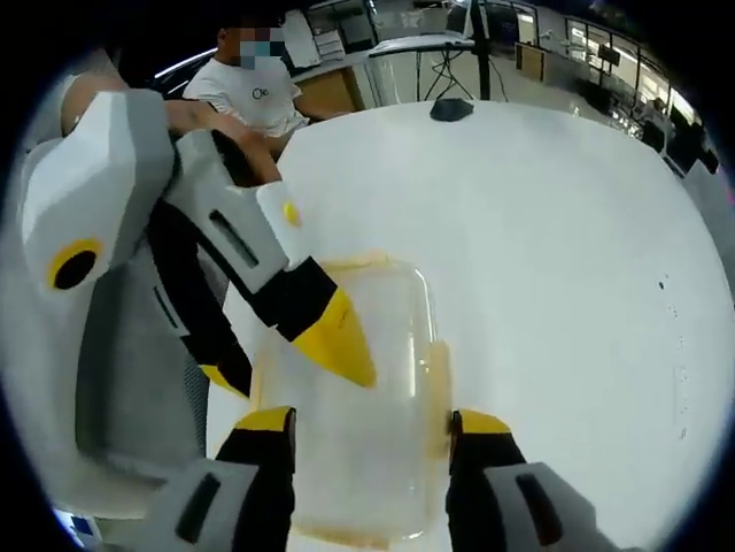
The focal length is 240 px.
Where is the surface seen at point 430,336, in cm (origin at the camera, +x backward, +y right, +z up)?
(-19.9, 5.2, -3.7)

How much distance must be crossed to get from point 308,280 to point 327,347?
0.03 metres

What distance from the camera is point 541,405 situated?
147mm

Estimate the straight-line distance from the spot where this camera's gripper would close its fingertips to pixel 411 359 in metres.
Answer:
0.07

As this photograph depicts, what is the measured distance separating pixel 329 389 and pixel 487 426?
0.490ft

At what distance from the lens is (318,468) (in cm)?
16.8

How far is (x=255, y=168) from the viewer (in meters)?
0.09

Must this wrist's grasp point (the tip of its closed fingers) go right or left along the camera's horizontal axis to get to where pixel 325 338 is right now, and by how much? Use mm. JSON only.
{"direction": "left", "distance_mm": 29}

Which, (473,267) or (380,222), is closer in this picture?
(473,267)

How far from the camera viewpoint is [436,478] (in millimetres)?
144

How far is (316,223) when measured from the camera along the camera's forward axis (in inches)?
11.55

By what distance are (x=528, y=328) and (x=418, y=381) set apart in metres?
0.11

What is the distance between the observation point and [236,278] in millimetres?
83

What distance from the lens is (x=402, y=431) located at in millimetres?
170

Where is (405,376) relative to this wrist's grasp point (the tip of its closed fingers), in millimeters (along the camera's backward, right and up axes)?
(-61, 19, -14)

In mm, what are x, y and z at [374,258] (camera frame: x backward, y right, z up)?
(-247, 7, 35)

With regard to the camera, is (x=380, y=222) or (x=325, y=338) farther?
(x=380, y=222)

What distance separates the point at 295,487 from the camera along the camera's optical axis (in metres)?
0.16

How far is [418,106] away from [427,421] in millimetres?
567

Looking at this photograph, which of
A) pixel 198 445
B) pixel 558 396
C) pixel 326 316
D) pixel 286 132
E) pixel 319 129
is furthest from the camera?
pixel 286 132

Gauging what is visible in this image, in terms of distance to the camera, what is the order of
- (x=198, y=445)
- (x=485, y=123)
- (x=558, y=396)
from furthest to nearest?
(x=485, y=123) > (x=198, y=445) > (x=558, y=396)

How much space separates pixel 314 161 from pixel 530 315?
0.40m

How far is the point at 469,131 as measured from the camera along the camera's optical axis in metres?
0.32

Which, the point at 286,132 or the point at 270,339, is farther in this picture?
the point at 286,132

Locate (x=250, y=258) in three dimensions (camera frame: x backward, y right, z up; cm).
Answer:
(-8.2, -4.4, 1.3)

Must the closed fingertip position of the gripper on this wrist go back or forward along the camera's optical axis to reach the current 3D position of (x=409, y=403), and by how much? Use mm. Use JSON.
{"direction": "forward", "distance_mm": 51}

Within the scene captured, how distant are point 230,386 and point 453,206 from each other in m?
0.28
